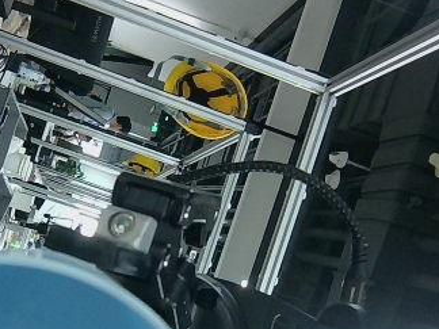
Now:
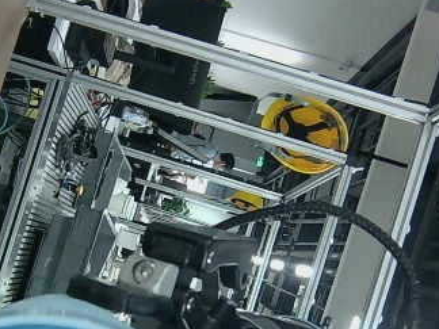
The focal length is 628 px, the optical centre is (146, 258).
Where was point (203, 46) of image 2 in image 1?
[108, 0]
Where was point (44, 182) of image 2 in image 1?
out of view
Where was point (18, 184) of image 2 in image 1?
out of view
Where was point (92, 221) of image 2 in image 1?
out of view
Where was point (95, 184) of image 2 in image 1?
out of view
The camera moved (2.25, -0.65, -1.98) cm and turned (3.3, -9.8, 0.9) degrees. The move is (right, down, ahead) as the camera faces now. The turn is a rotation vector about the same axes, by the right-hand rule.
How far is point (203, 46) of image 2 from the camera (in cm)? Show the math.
Match in image 1: (108, 0)
Lens distortion: small
With the camera's turn undone = (108, 0) rotated by (-3.3, 9.8, -0.9) degrees = (212, 40)
Disparity in x = 212 - 203 = 9 px, too small to triangulate
Estimated depth: about 135.3 cm
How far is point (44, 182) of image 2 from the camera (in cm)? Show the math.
Match in image 1: out of view, so can't triangulate
Estimated depth: about 209.9 cm
